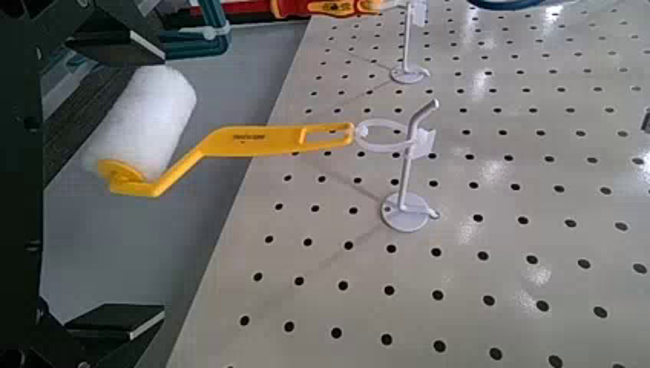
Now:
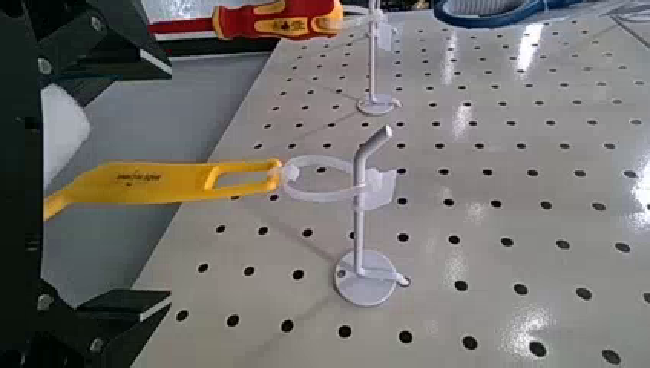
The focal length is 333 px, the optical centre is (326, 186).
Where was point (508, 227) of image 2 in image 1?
[517, 176]
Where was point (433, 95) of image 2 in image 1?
[458, 65]
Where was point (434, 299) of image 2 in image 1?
[457, 227]
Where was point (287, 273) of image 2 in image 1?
[345, 210]
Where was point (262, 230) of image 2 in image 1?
[321, 179]
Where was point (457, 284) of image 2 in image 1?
[475, 217]
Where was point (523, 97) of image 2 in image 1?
[539, 66]
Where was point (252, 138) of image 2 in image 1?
[301, 104]
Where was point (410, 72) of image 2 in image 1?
[437, 43]
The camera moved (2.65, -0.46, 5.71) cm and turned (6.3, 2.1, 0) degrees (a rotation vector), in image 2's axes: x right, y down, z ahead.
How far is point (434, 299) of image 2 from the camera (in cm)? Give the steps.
In image 1: (457, 227)
Lens distortion: small
With the camera's turn undone = (457, 227) rotated by (-6.3, -2.1, 0) degrees = (446, 264)
Shift in y = 264 − 299 = -35 px
Pixels from centre = 264 − 186 = 78 px
Depth = (focal length × move down − pixels from centre × move ahead) / shift = (333 × (-0.46) − 78 × 5.71) / (-35) = (-153.18 − 445.38) / (-35) = -598.56 / (-35) = 17.1 cm
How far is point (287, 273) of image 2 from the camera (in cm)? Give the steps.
In image 1: (345, 210)
Lens distortion: small
With the camera's turn undone = (345, 210) rotated by (-6.3, -2.1, 0) degrees = (333, 247)
Shift in x = 333 − 287 = 46 px
Pixels from centre = 333 − 326 = 7 px
Depth = (focal length × move right − pixels from centre × move ahead) / shift = (333 × 2.65 − 7 × 5.71) / 46 = (882.45 − 39.97) / 46 = 842.48 / 46 = 18.3 cm
